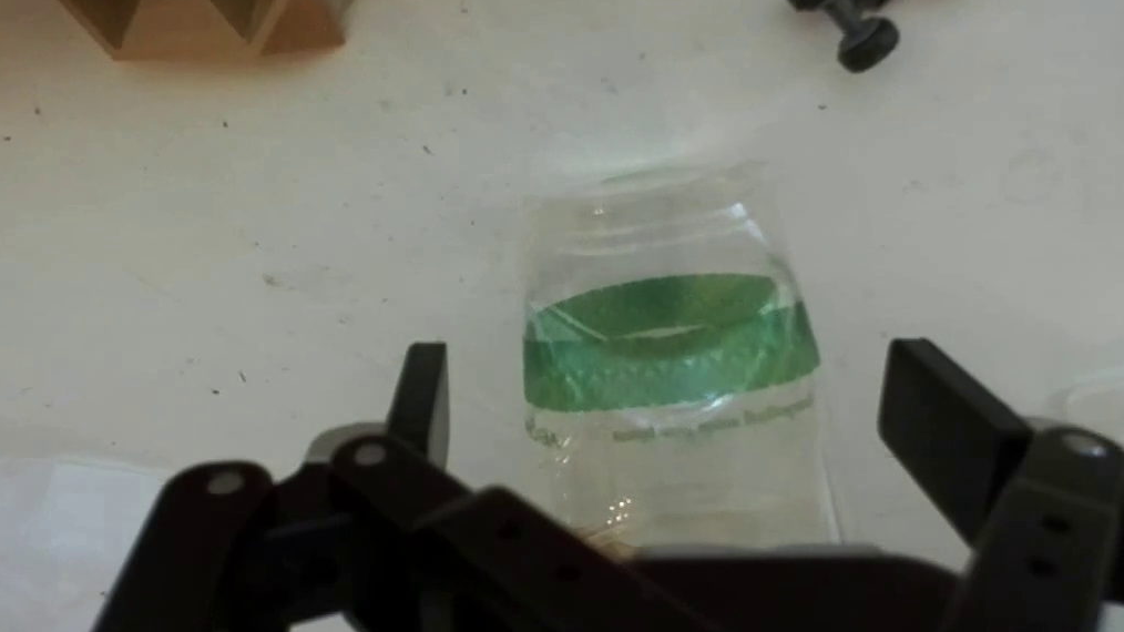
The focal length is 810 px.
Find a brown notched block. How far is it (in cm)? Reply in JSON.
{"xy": [198, 8], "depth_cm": 18.4}
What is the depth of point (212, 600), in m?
0.087
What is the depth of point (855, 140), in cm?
20.0
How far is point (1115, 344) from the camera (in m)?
0.213
